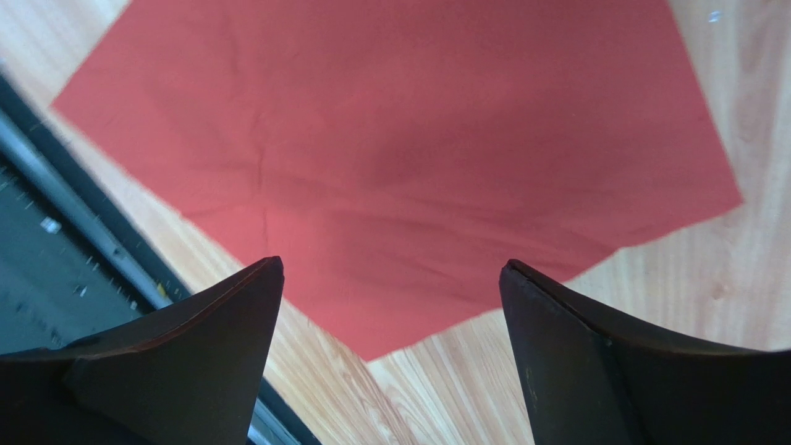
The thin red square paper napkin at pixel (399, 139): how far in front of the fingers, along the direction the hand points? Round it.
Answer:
4 cm
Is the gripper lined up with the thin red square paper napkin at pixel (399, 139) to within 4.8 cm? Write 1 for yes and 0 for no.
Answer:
1
